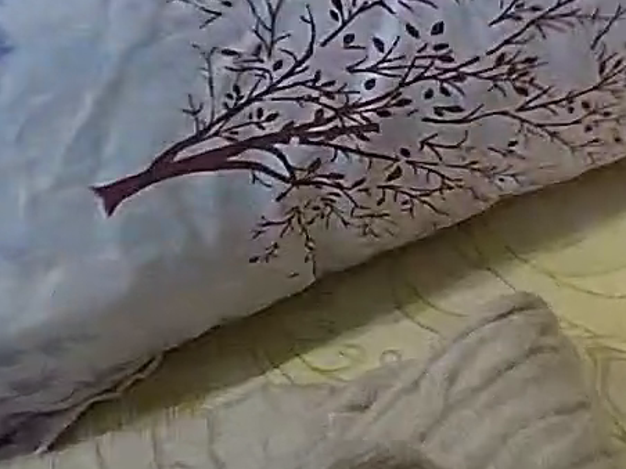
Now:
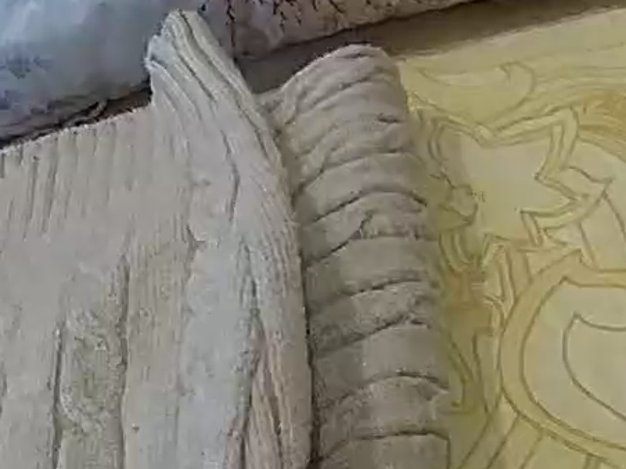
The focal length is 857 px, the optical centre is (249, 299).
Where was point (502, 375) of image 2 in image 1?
out of view
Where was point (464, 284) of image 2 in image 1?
out of view
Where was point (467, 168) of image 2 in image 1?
out of view
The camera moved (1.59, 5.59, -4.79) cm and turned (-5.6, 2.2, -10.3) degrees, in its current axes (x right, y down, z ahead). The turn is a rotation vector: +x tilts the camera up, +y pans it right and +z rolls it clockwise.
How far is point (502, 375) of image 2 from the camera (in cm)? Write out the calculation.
Same point in image 1: out of view, so can't triangulate
Estimated depth ~ 16.8 cm
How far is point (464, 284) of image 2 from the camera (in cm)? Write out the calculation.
Same point in image 1: out of view, so can't triangulate
Estimated depth ~ 18.8 cm
